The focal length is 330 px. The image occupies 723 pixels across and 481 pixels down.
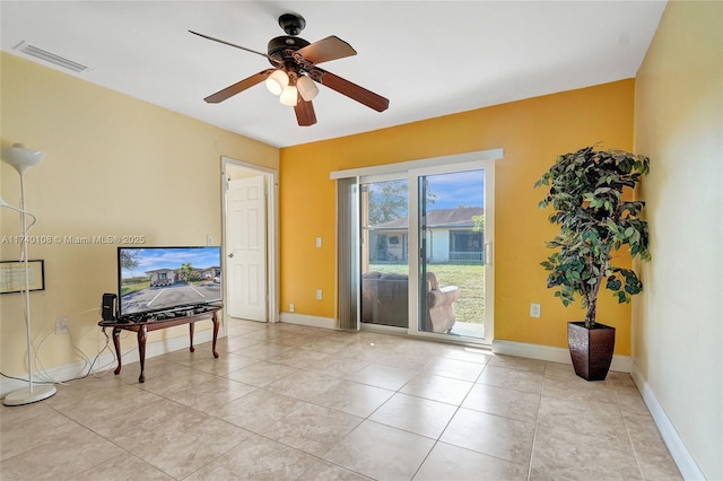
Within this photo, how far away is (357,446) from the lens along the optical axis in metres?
1.83

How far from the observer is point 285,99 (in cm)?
216

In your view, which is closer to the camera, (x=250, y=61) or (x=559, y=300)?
(x=250, y=61)

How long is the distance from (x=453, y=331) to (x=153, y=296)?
120 inches

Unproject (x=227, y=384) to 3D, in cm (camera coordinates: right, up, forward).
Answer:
(-108, -116, 267)

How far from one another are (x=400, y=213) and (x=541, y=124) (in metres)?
1.73

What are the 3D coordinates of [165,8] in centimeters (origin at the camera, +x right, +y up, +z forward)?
(-119, 141, 201)

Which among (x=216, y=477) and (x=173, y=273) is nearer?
(x=216, y=477)

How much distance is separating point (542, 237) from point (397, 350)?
184 cm

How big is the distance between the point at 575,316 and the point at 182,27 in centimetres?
390

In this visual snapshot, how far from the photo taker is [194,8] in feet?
6.57

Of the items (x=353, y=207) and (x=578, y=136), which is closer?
(x=578, y=136)

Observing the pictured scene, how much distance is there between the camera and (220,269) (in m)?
3.54

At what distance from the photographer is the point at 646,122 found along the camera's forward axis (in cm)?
248

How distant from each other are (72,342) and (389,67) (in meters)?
3.51

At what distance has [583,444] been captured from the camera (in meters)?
1.84

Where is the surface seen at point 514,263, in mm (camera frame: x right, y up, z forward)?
(1536, -232, 3324)

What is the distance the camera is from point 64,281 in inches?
109

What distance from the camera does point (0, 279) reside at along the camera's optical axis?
8.00ft

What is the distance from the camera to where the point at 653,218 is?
7.37 feet

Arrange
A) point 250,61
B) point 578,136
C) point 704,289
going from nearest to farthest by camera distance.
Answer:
point 704,289
point 250,61
point 578,136

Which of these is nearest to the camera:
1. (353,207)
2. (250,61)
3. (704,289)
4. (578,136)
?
(704,289)

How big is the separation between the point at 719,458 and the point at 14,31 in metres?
4.44
